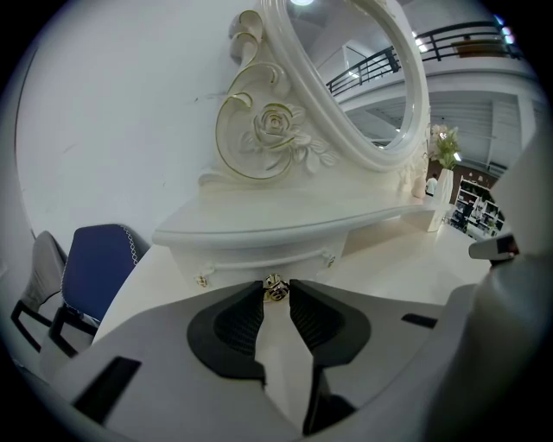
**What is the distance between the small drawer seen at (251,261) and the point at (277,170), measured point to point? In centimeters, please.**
About 14.2 centimeters apart.

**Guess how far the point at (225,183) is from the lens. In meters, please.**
Somewhere near 0.183 meters.

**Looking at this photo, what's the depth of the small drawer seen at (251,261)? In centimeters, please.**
That's 10.2 centimeters.

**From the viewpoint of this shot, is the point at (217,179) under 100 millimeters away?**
no

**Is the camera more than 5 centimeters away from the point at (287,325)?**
yes

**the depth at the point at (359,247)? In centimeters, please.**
Estimated at 20.9 centimeters.

